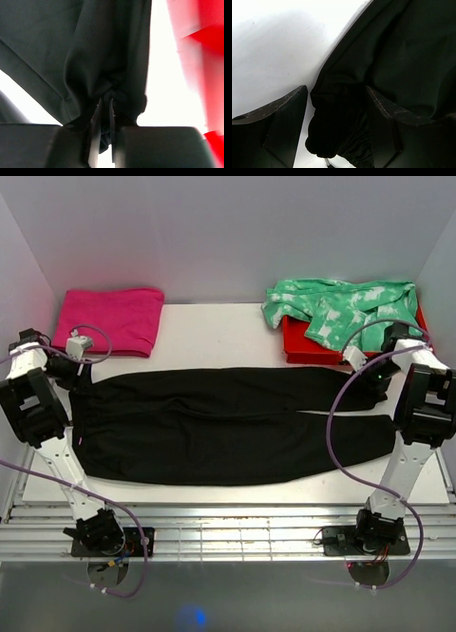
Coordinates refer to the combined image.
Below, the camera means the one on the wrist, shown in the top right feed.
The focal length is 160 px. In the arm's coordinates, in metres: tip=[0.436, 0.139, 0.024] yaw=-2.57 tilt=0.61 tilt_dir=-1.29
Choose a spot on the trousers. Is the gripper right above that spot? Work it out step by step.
Trousers: at (409, 45)
Spot straight below the gripper: (335, 89)
Error right in the picture ≈ 0.066 m
Error up in the picture ≈ 0.040 m
Picture right, in the arm's axes = (cos(yaw), sin(yaw)) = (cos(-2.57), sin(-2.57)) = (-0.841, -0.541)
Picture up, in the arm's axes = (-sin(yaw), cos(yaw)) = (0.541, -0.841)
Move = error right × picture right + error up × picture up = 0.066 × (-0.841, -0.541) + 0.040 × (0.541, -0.841) = (-0.034, -0.069) m
New position = tip + move = (0.436, 0.139) + (-0.034, -0.069) = (0.402, 0.070) m
Distance to move = √((-0.034)² + (-0.069)²) = 0.077 m
Lined up (within 0.02 m)? 0.077 ≥ 0.02, so no
